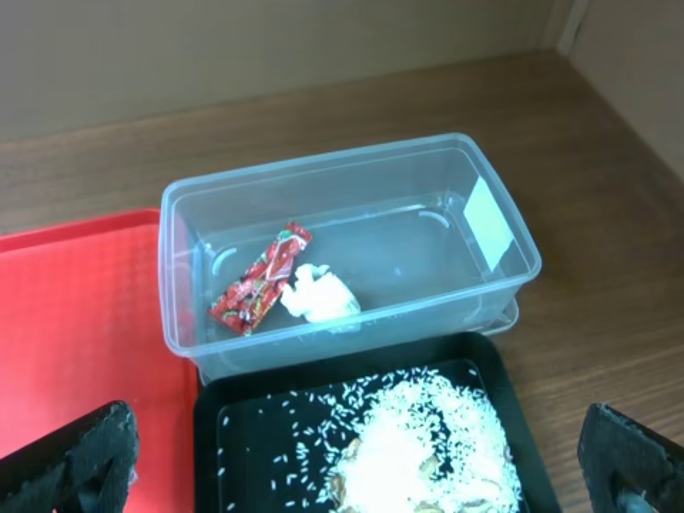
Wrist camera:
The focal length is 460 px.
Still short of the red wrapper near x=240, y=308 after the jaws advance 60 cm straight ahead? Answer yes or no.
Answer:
no
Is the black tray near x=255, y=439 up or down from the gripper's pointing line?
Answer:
down
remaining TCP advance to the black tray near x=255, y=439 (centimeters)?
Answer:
22.7 cm
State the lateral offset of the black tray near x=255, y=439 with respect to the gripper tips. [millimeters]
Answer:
left 91 mm
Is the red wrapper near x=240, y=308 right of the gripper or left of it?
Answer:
left
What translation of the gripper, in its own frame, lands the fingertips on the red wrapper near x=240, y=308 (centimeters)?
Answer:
left 11.8 cm, down 16.6 cm, forward 32.1 cm
